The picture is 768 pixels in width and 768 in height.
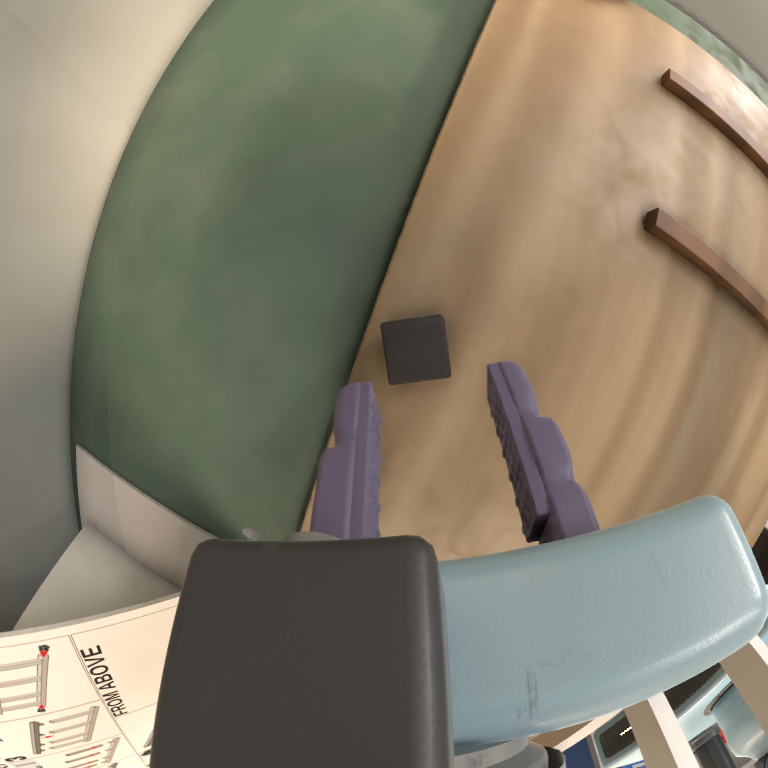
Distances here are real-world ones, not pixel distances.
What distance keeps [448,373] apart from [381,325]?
32mm

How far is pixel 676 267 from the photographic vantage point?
142mm

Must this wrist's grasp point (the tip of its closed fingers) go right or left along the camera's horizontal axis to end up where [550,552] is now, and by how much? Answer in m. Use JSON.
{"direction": "right", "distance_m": 0.029}

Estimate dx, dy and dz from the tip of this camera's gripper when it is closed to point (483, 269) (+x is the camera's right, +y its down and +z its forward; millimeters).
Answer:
(49, -59, 37)

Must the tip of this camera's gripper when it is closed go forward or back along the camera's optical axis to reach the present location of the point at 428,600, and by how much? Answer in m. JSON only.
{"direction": "back", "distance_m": 0.089}

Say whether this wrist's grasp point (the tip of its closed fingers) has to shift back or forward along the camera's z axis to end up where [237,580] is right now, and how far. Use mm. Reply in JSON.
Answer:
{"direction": "back", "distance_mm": 86}

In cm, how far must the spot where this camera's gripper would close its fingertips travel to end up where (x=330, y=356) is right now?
7.1

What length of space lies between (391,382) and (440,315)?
32 mm

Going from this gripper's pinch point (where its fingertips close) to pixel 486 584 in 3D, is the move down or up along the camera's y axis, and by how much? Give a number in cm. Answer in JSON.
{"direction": "down", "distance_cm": 2.6}

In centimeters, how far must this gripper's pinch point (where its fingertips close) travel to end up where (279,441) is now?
9.9

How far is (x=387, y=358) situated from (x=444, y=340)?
0.023m

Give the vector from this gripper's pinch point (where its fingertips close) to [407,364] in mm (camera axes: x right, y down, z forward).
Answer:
(11, -12, 16)

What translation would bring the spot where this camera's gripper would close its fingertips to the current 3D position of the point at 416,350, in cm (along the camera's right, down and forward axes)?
(1.4, -1.8, 1.5)

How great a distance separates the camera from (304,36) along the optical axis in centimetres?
14.6

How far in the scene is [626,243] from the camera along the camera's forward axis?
0.473ft

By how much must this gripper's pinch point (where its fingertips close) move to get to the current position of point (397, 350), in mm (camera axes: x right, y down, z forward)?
(7, -18, 16)

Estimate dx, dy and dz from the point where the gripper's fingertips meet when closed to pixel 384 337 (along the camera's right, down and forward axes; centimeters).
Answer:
(0.2, -2.3, 1.6)

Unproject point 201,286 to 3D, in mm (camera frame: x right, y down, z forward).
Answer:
(-107, -57, 182)

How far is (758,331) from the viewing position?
139mm

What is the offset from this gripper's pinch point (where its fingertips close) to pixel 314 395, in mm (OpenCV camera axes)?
(-35, 1, 68)
